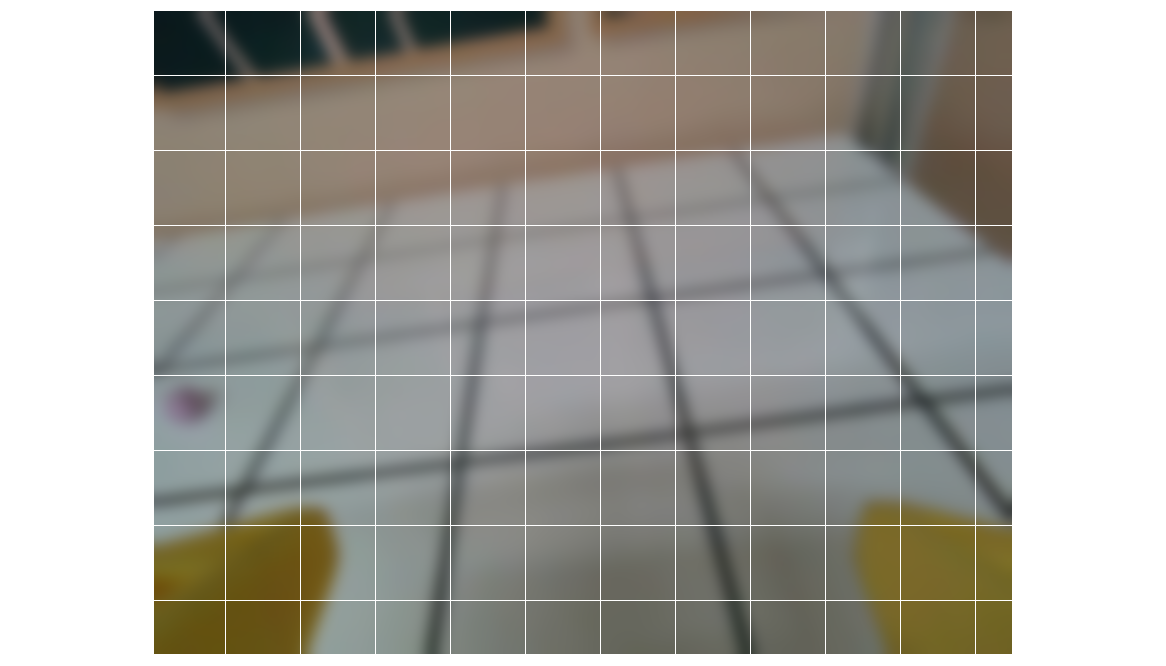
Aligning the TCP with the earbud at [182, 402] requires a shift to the left.
